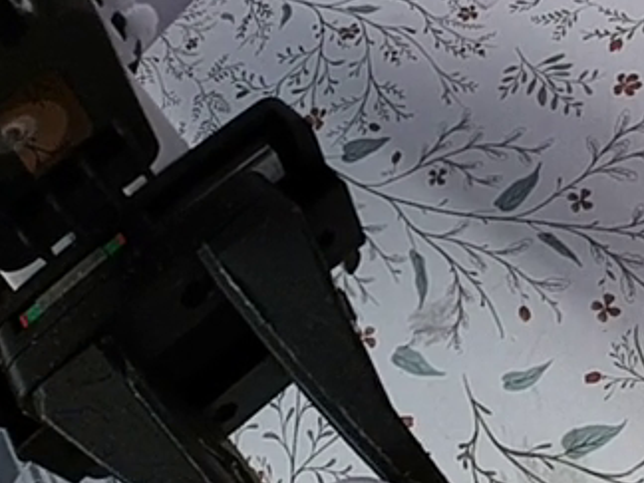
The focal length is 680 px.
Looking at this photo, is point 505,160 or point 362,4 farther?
point 362,4

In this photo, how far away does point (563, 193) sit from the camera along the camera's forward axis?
34.8 centimetres

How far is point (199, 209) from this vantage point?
141 mm

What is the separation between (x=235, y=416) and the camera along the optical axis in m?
0.171

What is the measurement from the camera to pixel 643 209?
0.322 meters

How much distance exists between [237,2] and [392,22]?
169 mm

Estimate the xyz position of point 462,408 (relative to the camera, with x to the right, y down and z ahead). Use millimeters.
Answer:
(69, 84, 328)

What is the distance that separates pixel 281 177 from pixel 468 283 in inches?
8.63

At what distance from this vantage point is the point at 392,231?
1.284ft

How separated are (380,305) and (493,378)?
0.260ft

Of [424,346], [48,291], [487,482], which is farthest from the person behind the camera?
[424,346]

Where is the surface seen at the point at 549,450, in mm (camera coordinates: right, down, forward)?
(106, 100, 298)

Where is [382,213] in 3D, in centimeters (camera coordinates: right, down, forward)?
(3.6, -1.6, 40.1)

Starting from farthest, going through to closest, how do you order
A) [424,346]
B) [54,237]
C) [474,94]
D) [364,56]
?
1. [364,56]
2. [474,94]
3. [424,346]
4. [54,237]

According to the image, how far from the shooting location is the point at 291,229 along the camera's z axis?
134mm

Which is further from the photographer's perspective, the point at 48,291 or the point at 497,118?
the point at 497,118

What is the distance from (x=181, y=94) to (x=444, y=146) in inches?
9.81

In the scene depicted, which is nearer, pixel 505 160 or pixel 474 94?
pixel 505 160

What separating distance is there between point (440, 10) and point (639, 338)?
0.871 feet

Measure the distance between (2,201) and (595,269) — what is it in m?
0.295

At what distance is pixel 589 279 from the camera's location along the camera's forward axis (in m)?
0.322

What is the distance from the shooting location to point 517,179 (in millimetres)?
364

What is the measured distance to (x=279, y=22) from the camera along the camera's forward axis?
52.5cm
